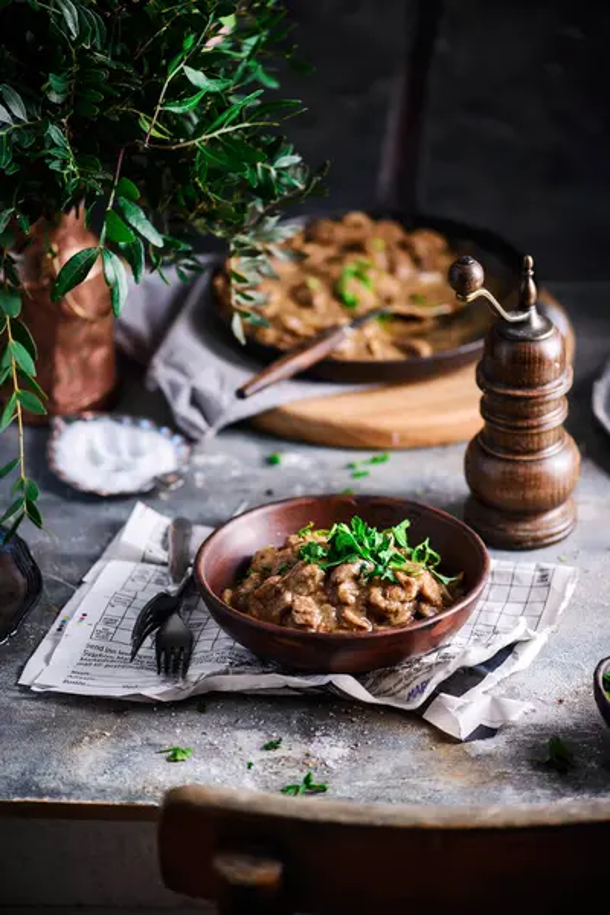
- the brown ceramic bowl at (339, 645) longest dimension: 16.6 cm
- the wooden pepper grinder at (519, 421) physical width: 6.0 cm
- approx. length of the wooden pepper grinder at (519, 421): 17.6 cm
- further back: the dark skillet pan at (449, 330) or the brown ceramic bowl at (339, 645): the dark skillet pan
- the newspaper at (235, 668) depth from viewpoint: 107.0 cm
